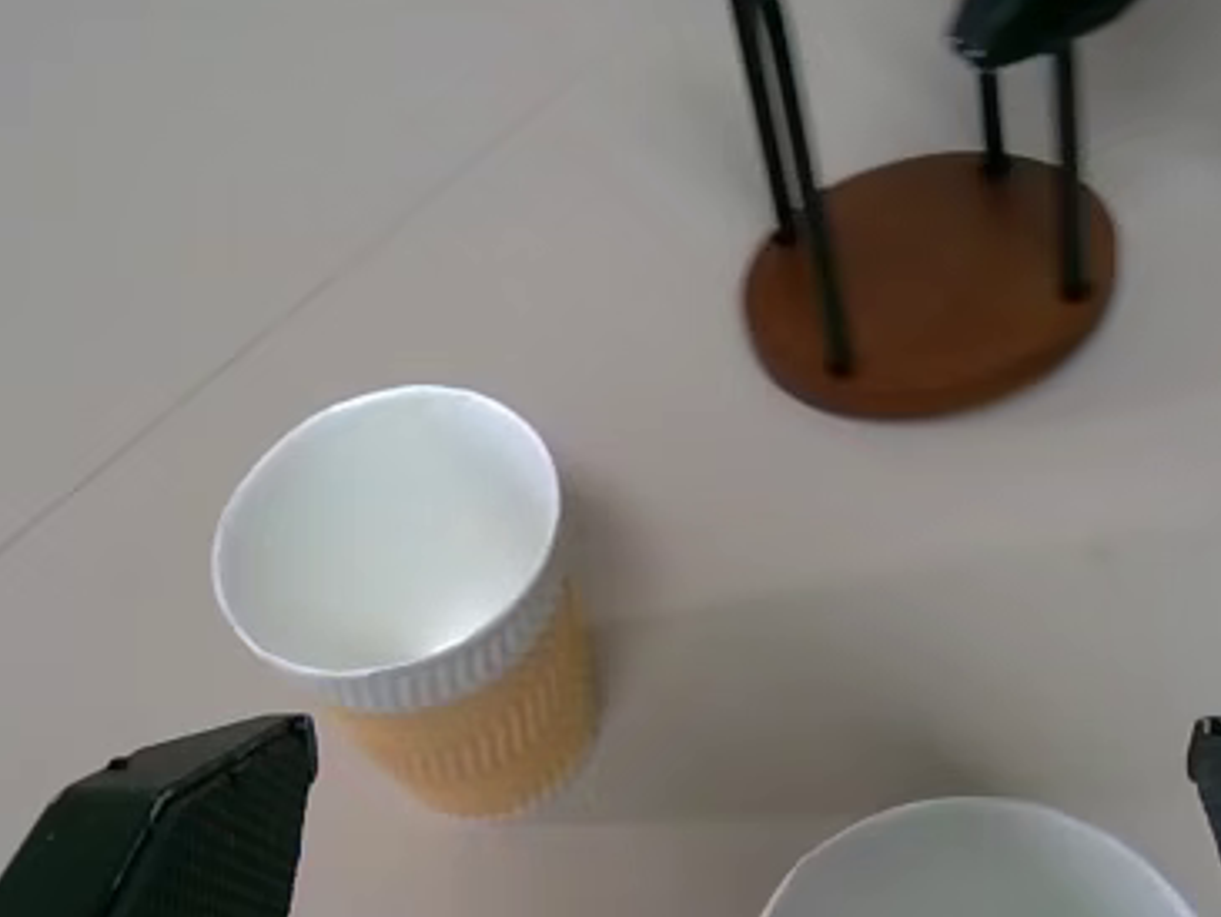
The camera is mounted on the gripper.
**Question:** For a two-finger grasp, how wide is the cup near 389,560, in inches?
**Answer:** About 2.7 inches.

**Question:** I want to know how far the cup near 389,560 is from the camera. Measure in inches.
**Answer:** About 11.9 inches.

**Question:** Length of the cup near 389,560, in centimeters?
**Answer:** About 9.8 centimeters.

